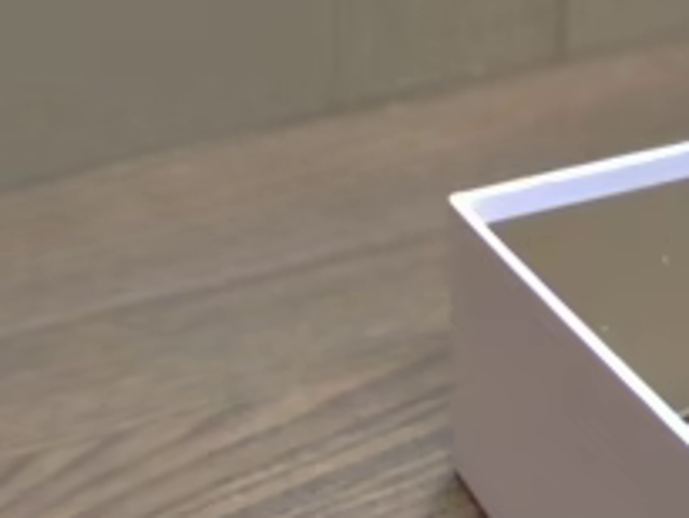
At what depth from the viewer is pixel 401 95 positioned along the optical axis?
66.5cm

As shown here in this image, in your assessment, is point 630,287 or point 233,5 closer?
point 630,287

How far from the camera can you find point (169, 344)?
0.451m

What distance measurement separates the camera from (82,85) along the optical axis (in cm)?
58.9

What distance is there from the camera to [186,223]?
0.544 meters

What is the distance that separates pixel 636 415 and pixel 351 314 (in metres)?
0.229

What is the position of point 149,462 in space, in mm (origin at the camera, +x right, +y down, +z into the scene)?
(-71, 73, 386)

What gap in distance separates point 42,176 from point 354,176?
0.178m

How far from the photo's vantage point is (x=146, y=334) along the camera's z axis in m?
0.457

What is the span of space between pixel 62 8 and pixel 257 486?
0.310 meters

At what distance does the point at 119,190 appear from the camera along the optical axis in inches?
22.92

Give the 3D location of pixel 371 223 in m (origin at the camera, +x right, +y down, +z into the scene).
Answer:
(0.011, -0.017, 0.530)

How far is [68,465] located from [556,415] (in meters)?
0.187

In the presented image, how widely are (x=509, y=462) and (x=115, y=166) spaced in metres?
0.353

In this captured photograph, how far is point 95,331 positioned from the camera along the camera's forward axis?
1.516ft

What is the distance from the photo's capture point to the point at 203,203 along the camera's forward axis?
1.843 feet

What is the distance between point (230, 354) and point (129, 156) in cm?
21.7

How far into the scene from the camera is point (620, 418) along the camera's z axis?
252 millimetres

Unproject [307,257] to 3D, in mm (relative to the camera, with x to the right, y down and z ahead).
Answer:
(-19, -1, 505)
